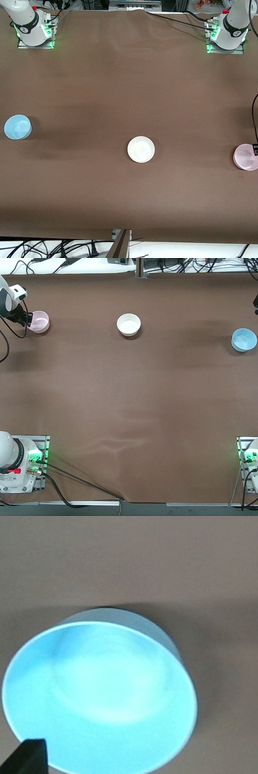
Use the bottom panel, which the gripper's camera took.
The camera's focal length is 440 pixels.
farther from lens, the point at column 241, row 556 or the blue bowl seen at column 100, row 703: the blue bowl seen at column 100, row 703
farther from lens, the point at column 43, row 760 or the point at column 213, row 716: the point at column 213, row 716
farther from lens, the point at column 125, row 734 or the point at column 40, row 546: the point at column 125, row 734
